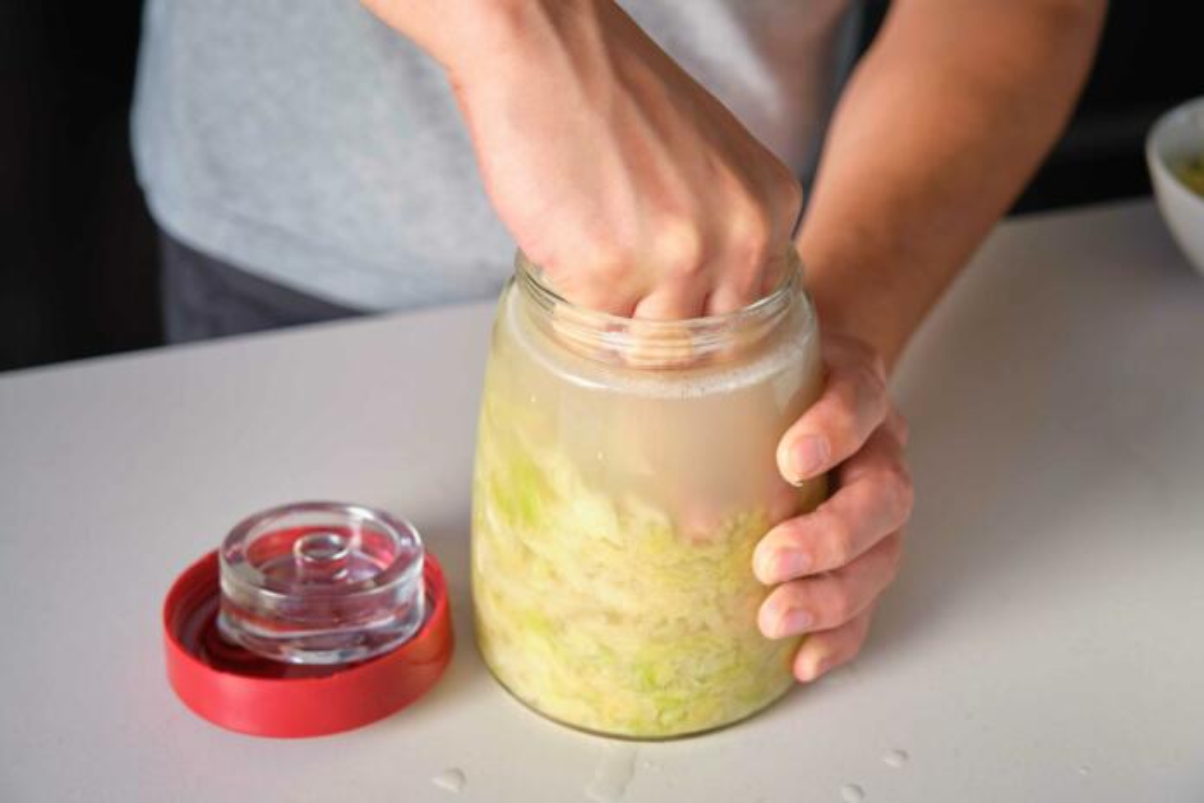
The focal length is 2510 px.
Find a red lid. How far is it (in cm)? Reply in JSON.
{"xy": [294, 686], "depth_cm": 81.6}
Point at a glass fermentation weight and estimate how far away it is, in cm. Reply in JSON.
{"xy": [320, 584], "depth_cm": 85.2}
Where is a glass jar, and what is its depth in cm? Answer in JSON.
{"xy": [635, 506], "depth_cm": 79.6}
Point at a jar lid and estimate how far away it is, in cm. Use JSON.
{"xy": [308, 623], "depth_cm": 82.7}
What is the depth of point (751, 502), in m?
0.808
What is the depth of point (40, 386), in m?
0.997
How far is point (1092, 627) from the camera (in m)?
0.892
